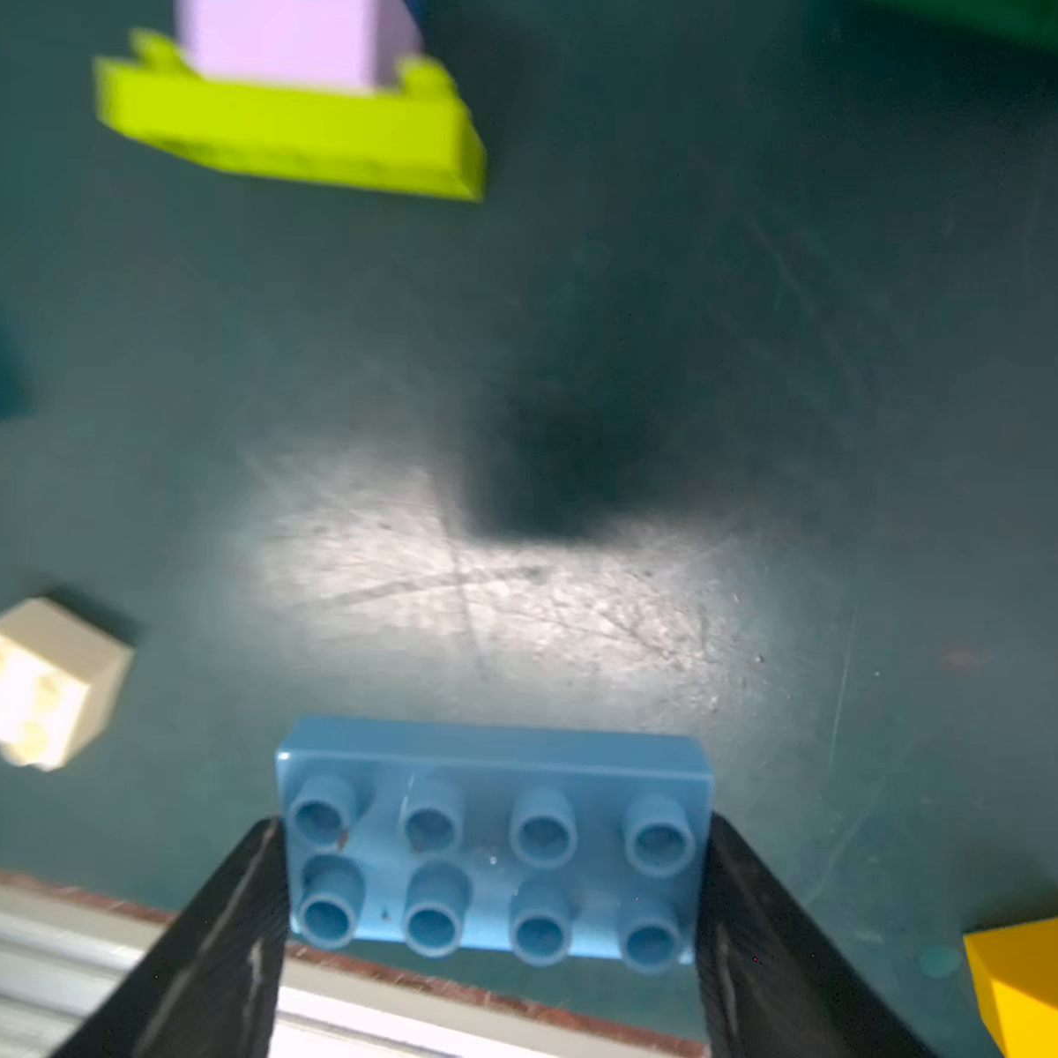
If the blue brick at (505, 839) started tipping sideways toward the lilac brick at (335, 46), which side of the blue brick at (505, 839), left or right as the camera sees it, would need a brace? left
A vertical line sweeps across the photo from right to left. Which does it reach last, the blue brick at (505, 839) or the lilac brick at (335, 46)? the lilac brick
